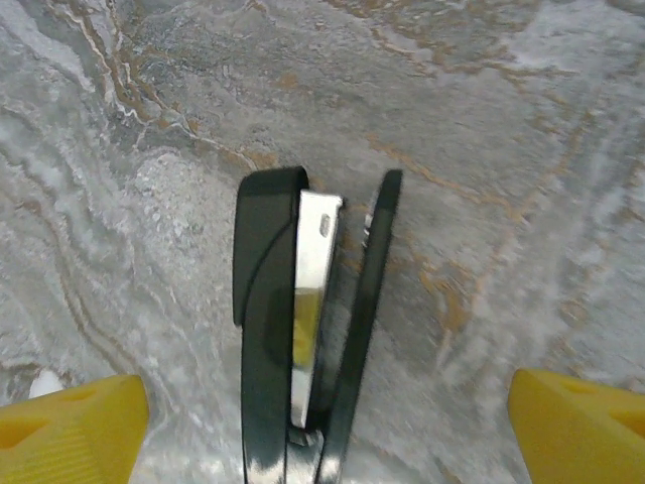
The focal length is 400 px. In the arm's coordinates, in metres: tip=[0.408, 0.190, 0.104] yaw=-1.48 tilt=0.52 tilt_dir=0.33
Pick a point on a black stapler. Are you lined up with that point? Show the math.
Black stapler: pixel (268, 333)
Going straight down, the gripper lands at: (347, 344)
Offset right in the image ≈ -0.029 m
Offset up in the image ≈ 0.005 m
Image right, in the arm's axes = (cos(yaw), sin(yaw)) = (cos(-1.48), sin(-1.48)) = (0.091, -0.996)
Image up, in the arm's axes = (-sin(yaw), cos(yaw)) = (0.996, 0.091)
Move = offset right * image right + offset up * image up = -0.029 * (0.091, -0.996) + 0.005 * (0.996, 0.091) = (0.002, 0.029) m
New position = tip + move = (0.408, 0.190) + (0.002, 0.029) = (0.410, 0.219) m
Distance to move = sqrt(0.002^2 + 0.029^2) = 0.029 m
Lined up (within 0.02 m)? 0.029 >= 0.02, so no
